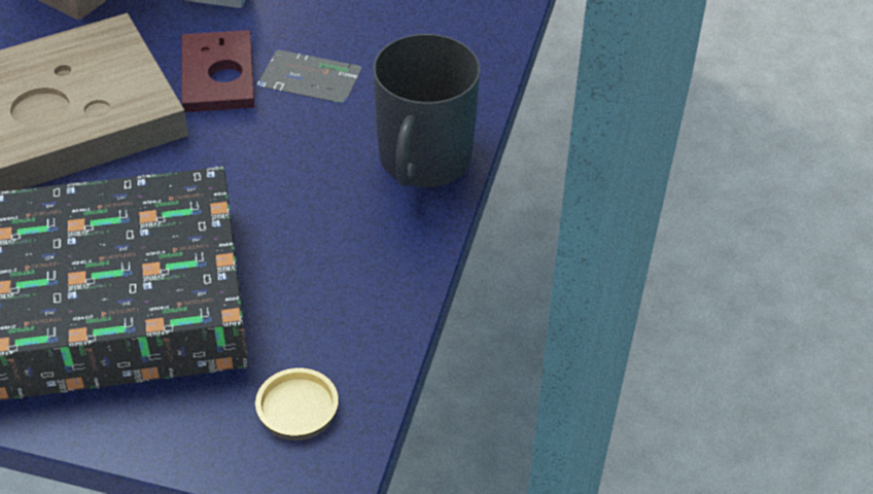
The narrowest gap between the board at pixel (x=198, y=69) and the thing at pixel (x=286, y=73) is 4 mm.
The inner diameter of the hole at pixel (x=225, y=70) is 32 mm.
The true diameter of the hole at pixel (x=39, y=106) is 51 mm.
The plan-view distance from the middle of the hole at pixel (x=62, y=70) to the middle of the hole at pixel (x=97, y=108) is 64 mm.
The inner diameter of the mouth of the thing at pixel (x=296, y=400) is 55 mm.
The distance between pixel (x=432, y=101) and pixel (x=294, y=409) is 339 mm.
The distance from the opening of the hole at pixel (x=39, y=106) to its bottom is 7 mm.
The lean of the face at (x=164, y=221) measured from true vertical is 90 degrees.
